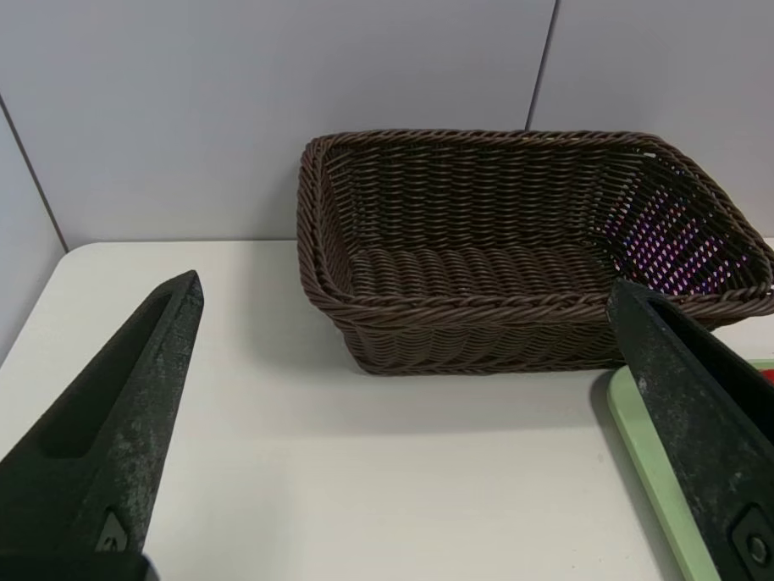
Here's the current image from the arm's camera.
- How long is the brown basket @ x=472, y=229, as best you can tell (m)? Leave out the unit.
= 0.295
- How far is the brown basket @ x=472, y=229 from where the picture was taken (m)? Leave out the unit.
= 0.475
